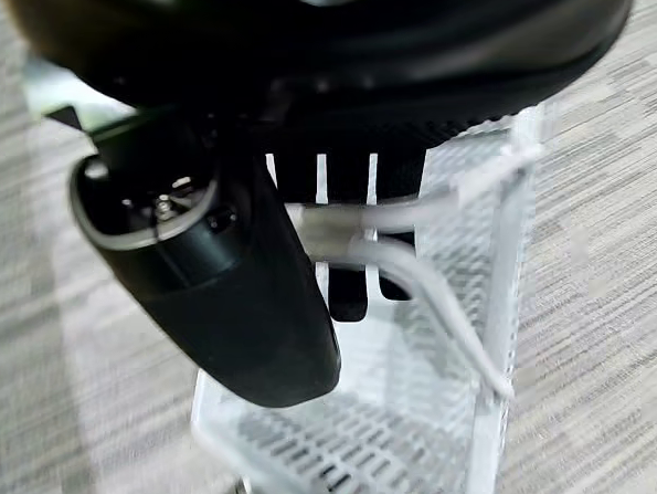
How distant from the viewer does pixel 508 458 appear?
1.746ft

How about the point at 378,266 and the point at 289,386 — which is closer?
the point at 289,386

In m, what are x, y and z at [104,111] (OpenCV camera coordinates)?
(-0.037, -0.022, 0.054)

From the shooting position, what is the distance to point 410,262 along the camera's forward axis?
112 millimetres

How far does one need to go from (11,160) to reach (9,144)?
7.7cm

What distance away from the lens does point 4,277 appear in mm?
771

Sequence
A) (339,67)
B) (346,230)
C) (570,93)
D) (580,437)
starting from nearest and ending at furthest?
(339,67) < (346,230) < (580,437) < (570,93)

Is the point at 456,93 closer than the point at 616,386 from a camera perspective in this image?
Yes

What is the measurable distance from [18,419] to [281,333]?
863 mm

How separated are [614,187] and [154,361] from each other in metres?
1.043

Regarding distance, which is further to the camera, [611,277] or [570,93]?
[570,93]

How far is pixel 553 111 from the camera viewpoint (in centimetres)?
85.3

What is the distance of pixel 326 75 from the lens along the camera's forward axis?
0.052 m

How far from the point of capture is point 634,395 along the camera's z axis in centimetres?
55.7

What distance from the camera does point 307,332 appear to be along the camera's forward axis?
0.080 meters

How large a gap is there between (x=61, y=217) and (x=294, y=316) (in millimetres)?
1025

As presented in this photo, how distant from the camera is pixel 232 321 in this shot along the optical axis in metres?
0.067

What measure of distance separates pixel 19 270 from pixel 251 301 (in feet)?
3.335

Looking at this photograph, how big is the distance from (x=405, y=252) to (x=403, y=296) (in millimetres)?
25

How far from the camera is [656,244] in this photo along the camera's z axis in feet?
2.204

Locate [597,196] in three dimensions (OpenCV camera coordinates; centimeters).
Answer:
(58.4, -11.0, 73.3)

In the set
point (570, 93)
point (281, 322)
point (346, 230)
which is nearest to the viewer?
point (281, 322)

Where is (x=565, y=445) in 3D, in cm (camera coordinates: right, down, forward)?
(38.4, 32.2, 53.4)
